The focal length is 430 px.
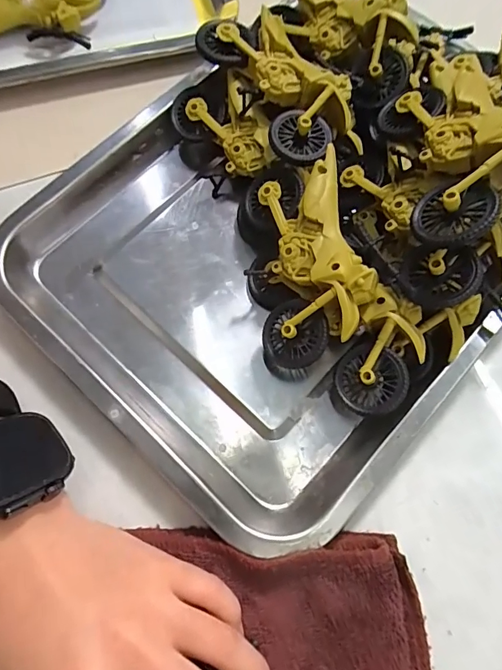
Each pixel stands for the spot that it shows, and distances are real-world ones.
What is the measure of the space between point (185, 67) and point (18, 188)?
149 mm

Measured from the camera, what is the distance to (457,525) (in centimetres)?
23.6

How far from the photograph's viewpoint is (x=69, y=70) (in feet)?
1.001

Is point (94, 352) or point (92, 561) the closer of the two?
point (92, 561)

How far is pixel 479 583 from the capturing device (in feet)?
0.747

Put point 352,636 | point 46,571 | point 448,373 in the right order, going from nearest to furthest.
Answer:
point 46,571 → point 352,636 → point 448,373

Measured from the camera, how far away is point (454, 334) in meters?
0.239

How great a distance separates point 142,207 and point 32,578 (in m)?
0.219

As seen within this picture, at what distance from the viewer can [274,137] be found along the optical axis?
0.832 feet

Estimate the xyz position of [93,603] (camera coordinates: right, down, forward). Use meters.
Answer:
(-0.066, 0.113, 0.181)

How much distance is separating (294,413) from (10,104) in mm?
298

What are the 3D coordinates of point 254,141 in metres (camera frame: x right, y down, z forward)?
(0.003, -0.125, 0.275)

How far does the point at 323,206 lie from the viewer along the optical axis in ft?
0.774

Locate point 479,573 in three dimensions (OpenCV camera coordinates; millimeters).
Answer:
(122, 127, 229)

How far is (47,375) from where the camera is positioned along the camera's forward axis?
0.826 ft

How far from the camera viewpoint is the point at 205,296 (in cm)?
27.0

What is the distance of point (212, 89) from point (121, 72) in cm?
6.9

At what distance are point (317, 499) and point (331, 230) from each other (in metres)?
0.144

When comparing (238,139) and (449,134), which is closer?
(449,134)

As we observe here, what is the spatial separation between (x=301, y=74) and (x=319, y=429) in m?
0.213

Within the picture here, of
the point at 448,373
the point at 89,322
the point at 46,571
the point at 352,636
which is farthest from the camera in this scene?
the point at 89,322

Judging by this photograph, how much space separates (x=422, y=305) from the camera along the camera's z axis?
23.1 centimetres

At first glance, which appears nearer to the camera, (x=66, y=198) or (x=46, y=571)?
(x=46, y=571)
